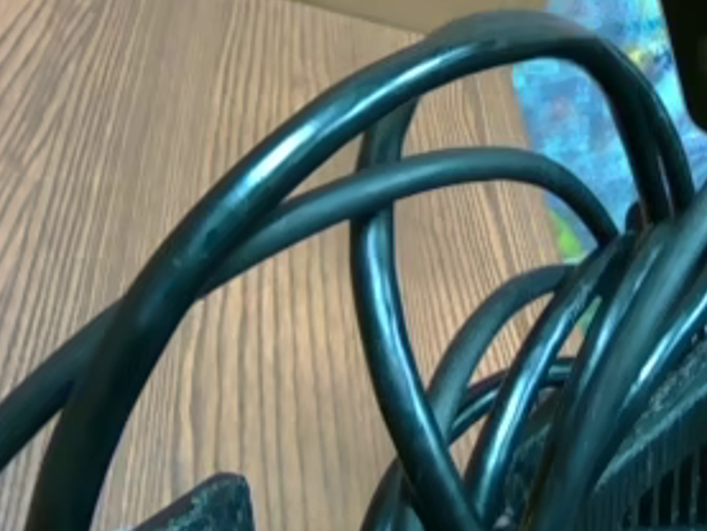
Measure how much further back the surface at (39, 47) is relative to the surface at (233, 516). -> 20.9 in
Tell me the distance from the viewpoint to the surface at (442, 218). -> 24.4 in
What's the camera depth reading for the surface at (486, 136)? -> 28.0 in
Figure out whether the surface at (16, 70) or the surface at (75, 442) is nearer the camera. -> the surface at (75, 442)
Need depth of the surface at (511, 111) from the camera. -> 29.4 in
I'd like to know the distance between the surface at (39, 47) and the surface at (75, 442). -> 23.2 in
